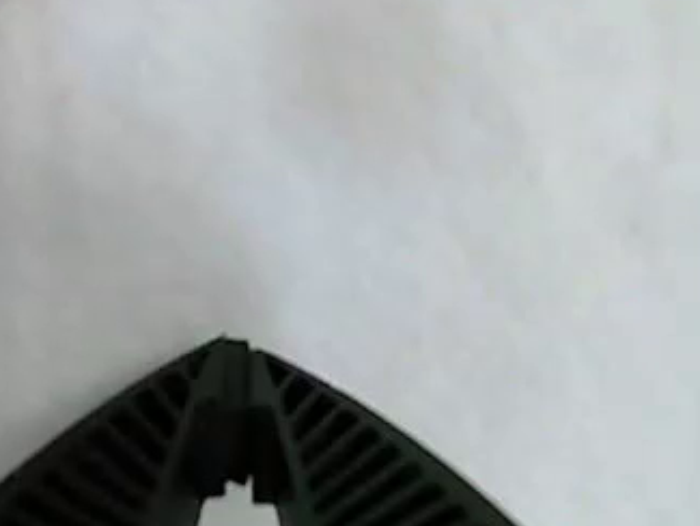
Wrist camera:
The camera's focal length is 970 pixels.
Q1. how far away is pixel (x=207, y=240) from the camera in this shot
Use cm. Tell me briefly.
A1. Approximately 12.2 cm.

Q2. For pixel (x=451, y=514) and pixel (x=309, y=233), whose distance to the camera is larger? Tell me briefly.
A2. Pixel (x=309, y=233) is further away.

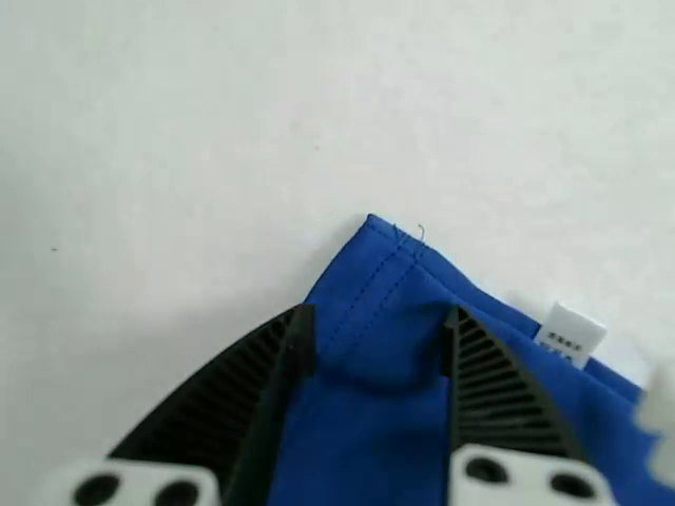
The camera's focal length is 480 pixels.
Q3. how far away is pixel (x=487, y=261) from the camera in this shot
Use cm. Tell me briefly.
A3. Approximately 14.1 cm.

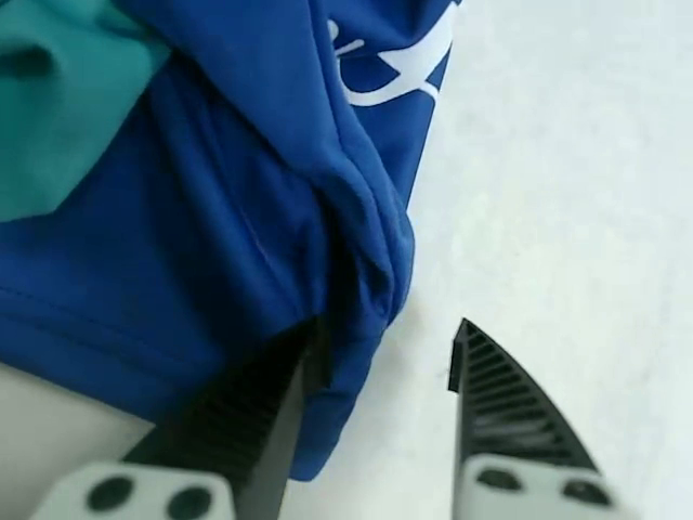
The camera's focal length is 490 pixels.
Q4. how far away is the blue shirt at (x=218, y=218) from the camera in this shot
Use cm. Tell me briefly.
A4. Approximately 11.8 cm.

